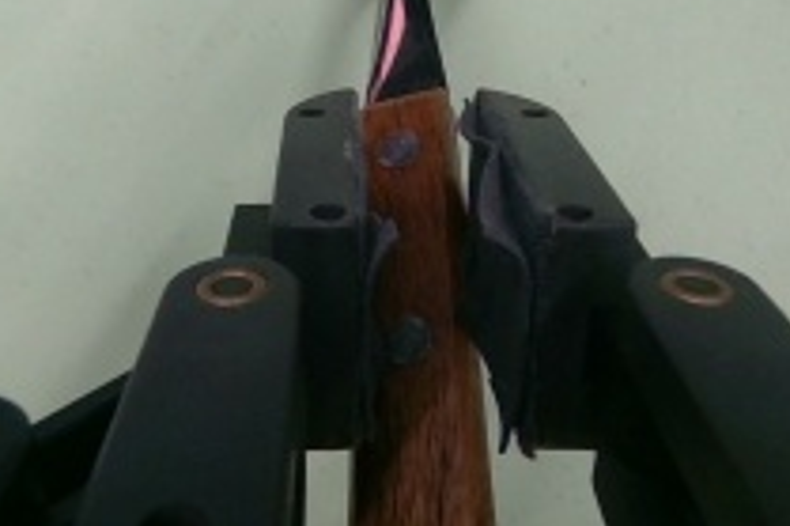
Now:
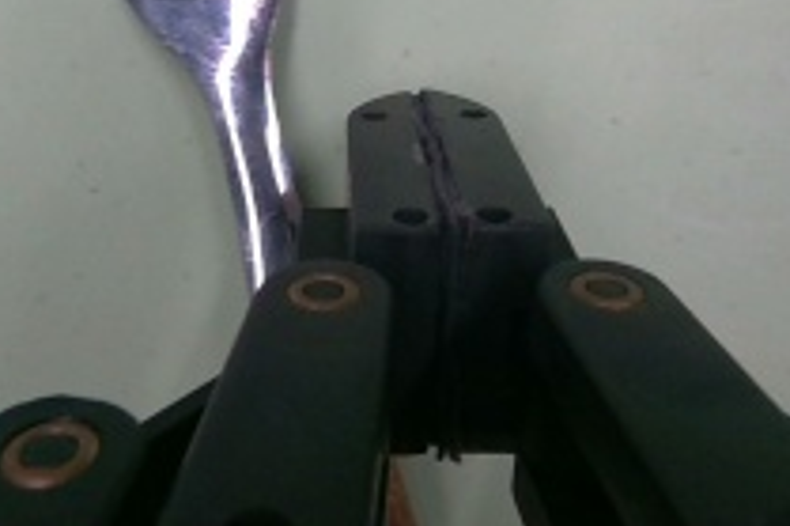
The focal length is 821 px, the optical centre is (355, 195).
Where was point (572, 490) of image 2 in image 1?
on the gripper
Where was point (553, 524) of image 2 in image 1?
on the gripper
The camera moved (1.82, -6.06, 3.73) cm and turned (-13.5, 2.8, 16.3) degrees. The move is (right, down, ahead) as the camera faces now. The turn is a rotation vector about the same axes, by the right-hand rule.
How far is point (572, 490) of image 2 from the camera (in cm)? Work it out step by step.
Match in image 1: it moves with the camera, so can't triangulate
Depth ≈ 7.1 cm
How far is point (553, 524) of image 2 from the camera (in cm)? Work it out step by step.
Match in image 1: it moves with the camera, so can't triangulate
Depth ≈ 7.4 cm
